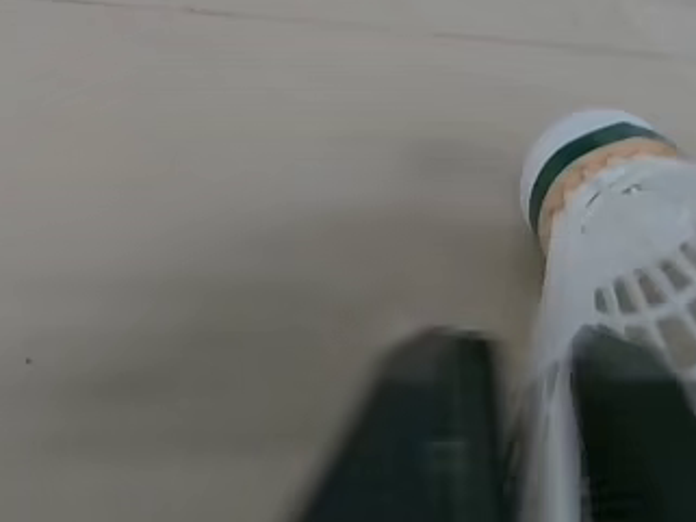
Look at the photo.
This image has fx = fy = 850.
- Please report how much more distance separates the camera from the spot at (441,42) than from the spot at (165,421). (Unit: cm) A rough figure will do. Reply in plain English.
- The spot at (441,42) is farther by 7 centimeters.
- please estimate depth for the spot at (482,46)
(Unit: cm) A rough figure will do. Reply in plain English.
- I'd estimate 18 centimeters.
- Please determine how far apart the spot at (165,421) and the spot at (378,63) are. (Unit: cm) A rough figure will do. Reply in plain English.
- About 9 centimeters.
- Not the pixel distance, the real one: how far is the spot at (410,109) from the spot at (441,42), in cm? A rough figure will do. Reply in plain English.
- That's roughly 3 centimeters.
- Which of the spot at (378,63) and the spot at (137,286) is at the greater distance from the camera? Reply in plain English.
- I think the spot at (378,63).
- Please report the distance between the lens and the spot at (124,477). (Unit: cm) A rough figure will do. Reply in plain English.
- 10 centimeters or so.
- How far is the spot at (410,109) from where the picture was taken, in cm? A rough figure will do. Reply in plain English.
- 15 centimeters.
